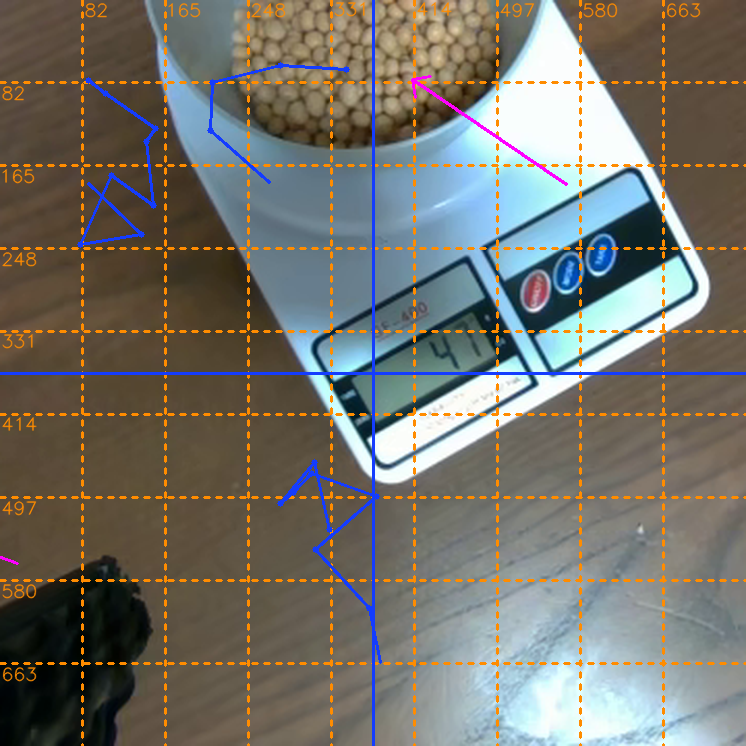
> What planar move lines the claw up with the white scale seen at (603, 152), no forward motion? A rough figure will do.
52 mm to the right and 36 mm up
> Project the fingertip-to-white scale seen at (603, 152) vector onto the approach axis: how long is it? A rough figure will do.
~195 mm
